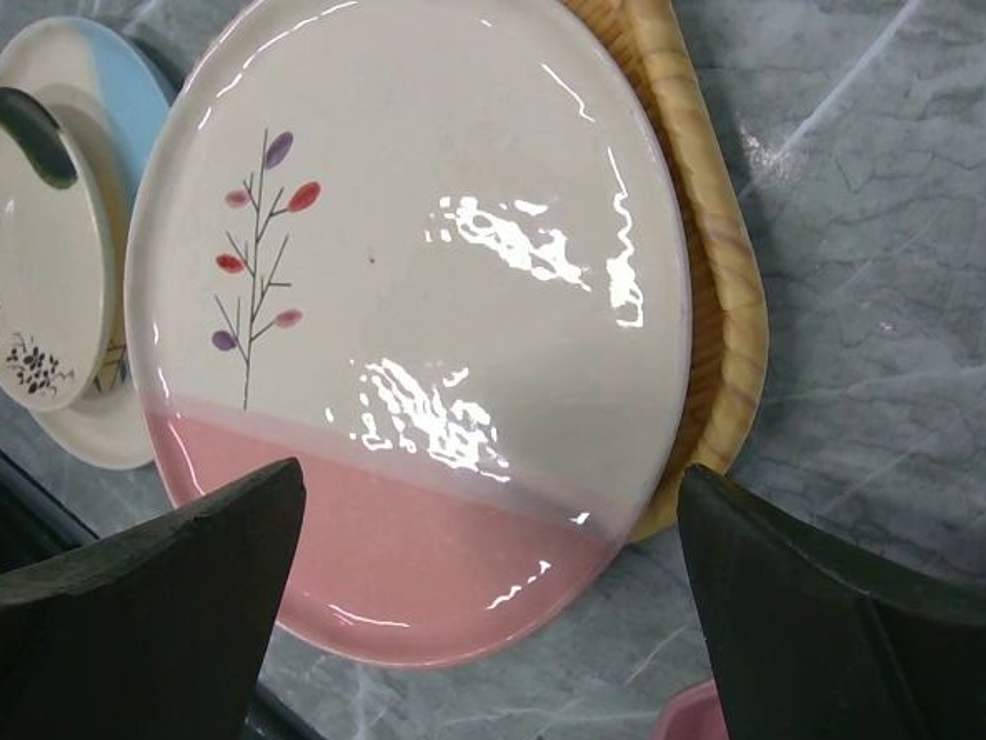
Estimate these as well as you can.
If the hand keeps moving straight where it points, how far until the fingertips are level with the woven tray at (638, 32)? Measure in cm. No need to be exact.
About 8 cm
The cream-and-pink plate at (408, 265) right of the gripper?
No
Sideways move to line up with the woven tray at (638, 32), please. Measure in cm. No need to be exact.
Right: 3 cm
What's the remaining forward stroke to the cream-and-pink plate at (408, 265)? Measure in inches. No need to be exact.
About 3 in
